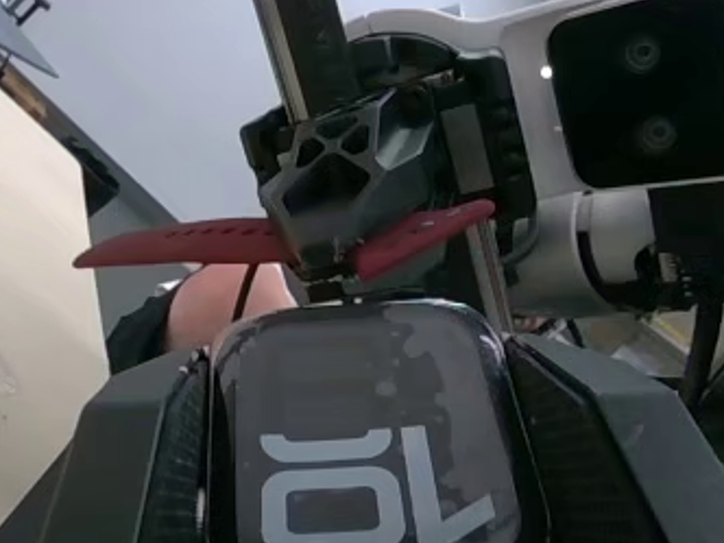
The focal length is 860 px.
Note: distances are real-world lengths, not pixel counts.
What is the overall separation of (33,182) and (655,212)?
1.553 ft

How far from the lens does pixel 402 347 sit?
9.8cm

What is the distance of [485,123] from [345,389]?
0.106 meters

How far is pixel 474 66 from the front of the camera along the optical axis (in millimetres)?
183

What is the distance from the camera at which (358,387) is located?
93mm

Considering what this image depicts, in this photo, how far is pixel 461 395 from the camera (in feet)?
0.303

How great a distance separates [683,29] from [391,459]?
0.132 metres

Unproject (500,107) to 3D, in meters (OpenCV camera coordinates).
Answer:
(0.029, -0.034, 0.185)

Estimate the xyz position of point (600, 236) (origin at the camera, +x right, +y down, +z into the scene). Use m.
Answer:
(0.082, -0.012, 0.307)

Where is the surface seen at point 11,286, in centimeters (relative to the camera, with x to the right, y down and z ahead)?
(-17.4, 0.8, 41.5)

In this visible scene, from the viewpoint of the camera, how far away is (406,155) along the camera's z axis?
0.140m

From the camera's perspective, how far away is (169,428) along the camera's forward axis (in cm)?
7.9

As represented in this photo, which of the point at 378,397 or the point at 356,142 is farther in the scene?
the point at 356,142

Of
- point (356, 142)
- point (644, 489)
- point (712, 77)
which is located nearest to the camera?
point (644, 489)

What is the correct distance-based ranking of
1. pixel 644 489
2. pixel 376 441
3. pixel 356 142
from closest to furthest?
pixel 644 489, pixel 376 441, pixel 356 142

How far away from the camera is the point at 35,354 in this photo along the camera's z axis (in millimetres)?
377

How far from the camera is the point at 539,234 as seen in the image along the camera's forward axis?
0.323 m

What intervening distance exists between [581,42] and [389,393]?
0.401 feet

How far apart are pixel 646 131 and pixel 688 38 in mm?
20

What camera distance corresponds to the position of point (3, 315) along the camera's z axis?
37.7 centimetres

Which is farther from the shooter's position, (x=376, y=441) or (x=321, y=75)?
(x=321, y=75)

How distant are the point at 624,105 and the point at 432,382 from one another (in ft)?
0.385
